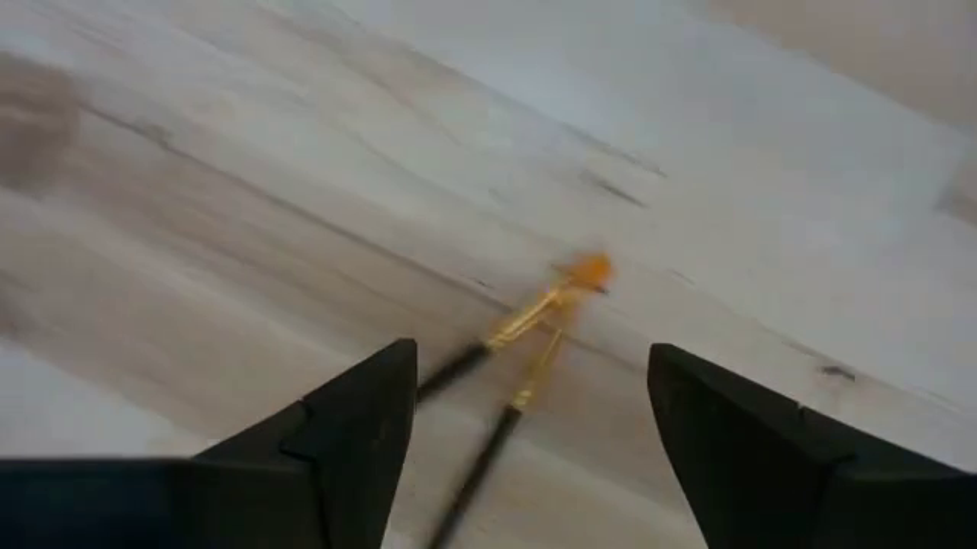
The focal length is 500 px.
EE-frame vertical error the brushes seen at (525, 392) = down by 1.1 inches
